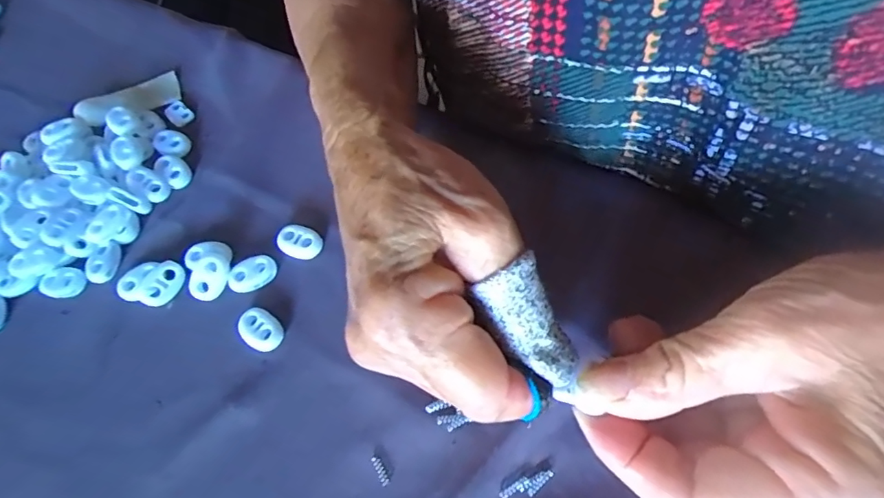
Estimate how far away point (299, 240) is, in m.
0.241
